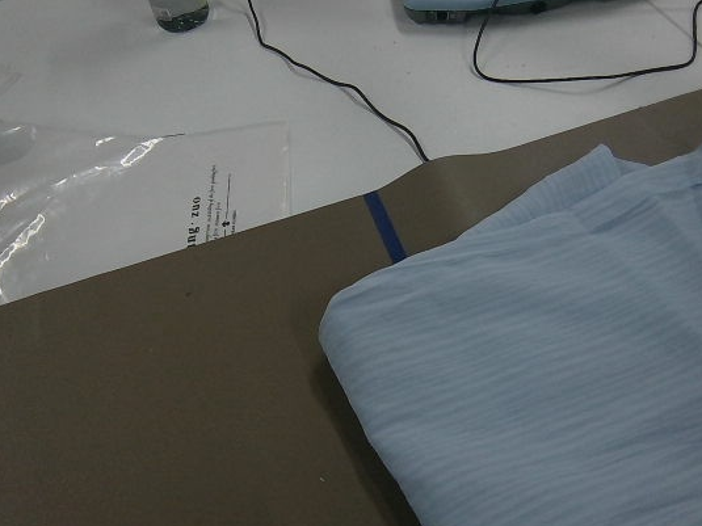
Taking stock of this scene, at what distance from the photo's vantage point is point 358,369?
0.32 meters

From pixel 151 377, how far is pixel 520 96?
45.8cm

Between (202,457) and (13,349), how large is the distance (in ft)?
0.50

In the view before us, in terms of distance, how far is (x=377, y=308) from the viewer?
330mm

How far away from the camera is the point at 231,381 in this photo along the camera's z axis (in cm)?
34.8

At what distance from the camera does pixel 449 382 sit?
0.31m

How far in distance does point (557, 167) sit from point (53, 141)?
1.627ft

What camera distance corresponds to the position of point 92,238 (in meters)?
0.56

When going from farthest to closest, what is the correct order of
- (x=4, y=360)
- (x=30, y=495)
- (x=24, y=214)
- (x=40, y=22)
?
1. (x=40, y=22)
2. (x=24, y=214)
3. (x=4, y=360)
4. (x=30, y=495)

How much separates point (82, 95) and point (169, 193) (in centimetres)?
22.7

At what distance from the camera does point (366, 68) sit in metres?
0.68

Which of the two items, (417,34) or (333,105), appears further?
(417,34)

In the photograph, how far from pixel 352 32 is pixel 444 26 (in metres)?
0.11

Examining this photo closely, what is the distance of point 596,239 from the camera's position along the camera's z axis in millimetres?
366

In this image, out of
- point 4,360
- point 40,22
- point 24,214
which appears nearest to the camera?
point 4,360

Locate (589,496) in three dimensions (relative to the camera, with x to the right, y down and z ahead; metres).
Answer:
(0.111, 0.109, 0.282)

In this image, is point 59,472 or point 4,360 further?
point 4,360

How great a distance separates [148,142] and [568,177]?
0.44m

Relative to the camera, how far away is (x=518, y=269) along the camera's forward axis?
351mm

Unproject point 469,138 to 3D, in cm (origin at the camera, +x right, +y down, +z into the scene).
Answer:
(11.4, -12.1, 59.4)

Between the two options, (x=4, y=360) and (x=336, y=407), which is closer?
(x=336, y=407)

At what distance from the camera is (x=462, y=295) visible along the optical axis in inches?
13.34

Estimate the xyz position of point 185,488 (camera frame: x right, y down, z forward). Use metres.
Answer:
(-0.085, 0.116, 0.312)
